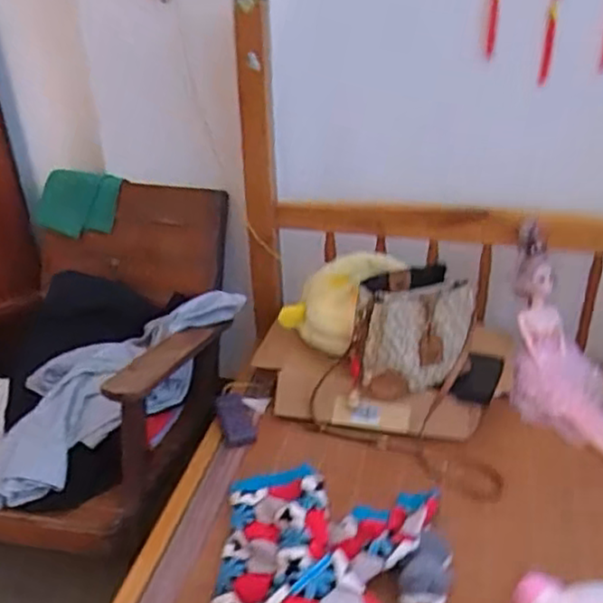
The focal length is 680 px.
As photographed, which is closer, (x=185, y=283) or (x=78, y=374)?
(x=78, y=374)

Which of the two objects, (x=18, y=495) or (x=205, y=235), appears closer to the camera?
(x=18, y=495)

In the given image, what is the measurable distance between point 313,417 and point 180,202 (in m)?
0.57

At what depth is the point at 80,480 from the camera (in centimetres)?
124.5

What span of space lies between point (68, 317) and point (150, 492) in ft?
1.71

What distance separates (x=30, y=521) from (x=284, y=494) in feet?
1.52

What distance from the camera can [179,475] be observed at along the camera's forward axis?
124.5 cm

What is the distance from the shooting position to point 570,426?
120.7 cm

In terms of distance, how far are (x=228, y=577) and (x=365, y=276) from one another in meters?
0.59

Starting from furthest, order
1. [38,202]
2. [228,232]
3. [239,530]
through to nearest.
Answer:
[38,202]
[228,232]
[239,530]

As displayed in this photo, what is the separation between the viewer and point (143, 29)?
143.2cm

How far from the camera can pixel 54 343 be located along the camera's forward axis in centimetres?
153.1

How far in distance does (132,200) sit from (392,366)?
29.09 inches

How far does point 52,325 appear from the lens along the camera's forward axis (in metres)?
1.55

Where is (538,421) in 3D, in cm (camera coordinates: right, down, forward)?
(44.8, 22.7, 123.8)

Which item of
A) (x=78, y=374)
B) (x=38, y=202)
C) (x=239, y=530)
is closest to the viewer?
(x=239, y=530)

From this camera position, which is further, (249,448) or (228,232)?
(228,232)

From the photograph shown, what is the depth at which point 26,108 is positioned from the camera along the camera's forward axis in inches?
65.80

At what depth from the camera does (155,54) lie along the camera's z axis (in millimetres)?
1434

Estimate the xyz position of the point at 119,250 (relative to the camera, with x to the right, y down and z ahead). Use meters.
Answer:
(-0.401, -0.111, 1.567)

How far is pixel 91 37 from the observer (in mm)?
1535

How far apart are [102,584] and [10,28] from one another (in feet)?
4.03

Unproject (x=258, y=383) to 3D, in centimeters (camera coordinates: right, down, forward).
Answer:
(-8.3, 16.2, 133.9)
